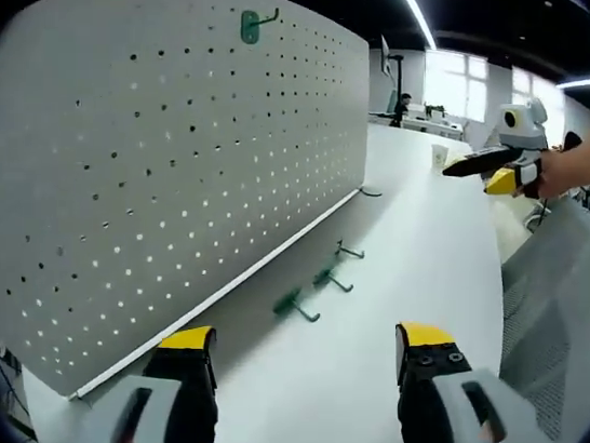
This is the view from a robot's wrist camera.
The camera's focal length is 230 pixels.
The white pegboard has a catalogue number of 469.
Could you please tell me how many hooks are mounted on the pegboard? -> One hook is mounted on the pegboard.
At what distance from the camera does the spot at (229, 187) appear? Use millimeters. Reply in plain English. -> Estimated at 244 millimetres.
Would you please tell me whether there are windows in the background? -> Yes, there are bright windows.
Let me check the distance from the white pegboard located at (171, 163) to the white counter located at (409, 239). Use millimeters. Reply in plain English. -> 375 millimetres or so.
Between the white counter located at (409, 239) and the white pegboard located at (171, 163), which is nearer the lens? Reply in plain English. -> The white pegboard, it seems.
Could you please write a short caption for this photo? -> Pegboard and green hooks on a white table
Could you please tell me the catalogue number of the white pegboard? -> The catalogue number of the white pegboard is 469.
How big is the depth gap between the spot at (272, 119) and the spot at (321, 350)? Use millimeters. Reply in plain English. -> The spot at (272, 119) is farther by 51 millimetres.
